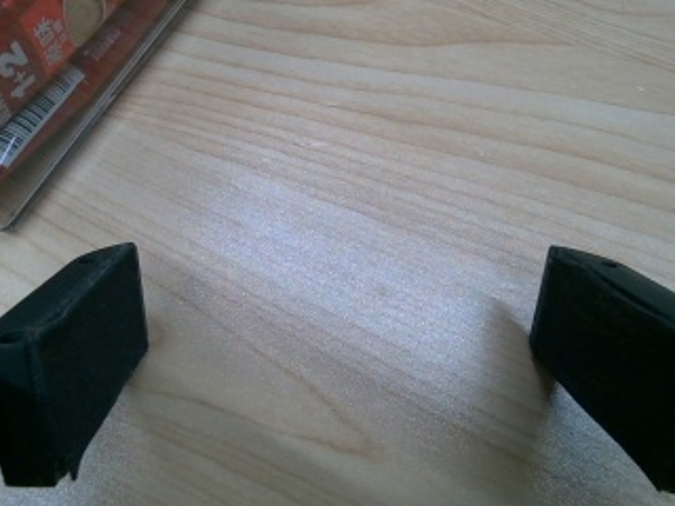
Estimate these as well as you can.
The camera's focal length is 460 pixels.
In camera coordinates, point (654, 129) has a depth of 136 mm.
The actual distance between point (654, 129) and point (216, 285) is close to 128 mm.
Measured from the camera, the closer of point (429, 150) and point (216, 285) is point (216, 285).
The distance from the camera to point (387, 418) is 95 mm.
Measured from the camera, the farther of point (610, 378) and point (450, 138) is point (450, 138).
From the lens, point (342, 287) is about 107 mm away.
